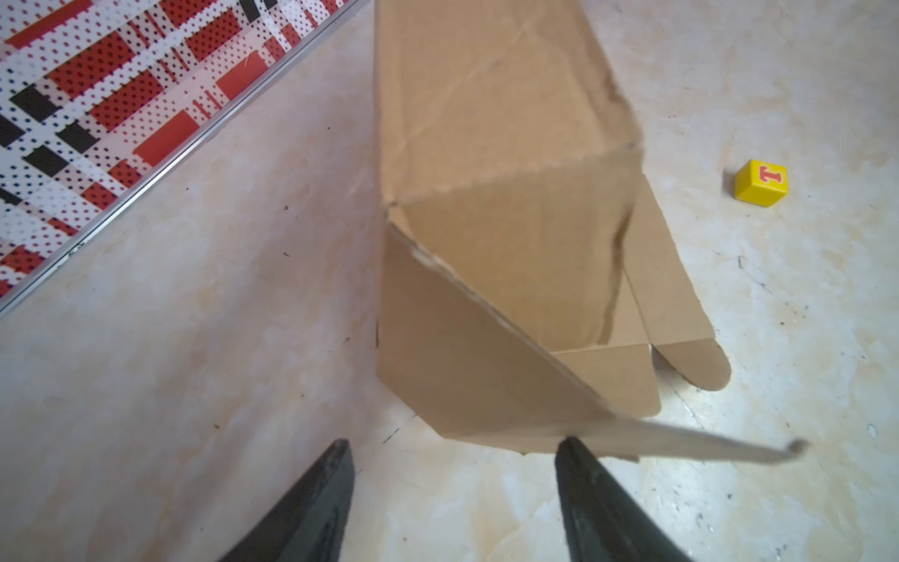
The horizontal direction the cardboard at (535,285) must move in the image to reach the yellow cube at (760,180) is right.
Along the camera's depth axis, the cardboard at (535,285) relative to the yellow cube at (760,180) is closer.
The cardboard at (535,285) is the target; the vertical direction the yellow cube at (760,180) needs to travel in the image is down.
